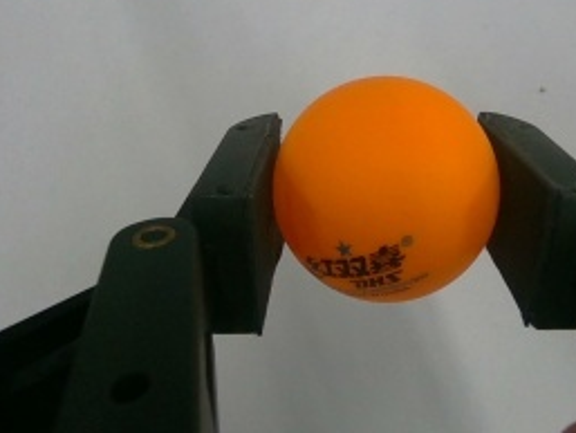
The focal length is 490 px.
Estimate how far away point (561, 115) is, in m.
0.189
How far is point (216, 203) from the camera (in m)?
0.077
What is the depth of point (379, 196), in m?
0.082
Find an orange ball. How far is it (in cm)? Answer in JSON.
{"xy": [386, 180], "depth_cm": 8.2}
